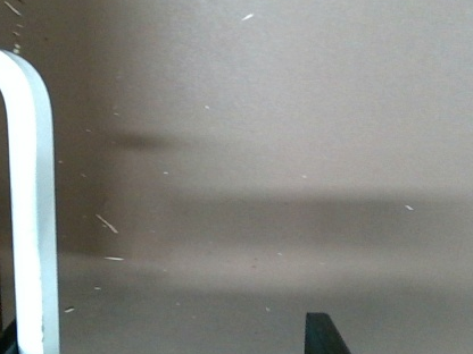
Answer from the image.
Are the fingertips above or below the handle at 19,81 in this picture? Below
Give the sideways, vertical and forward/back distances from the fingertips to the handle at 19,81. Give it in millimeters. Left by 36mm, up by 88mm, back by 45mm
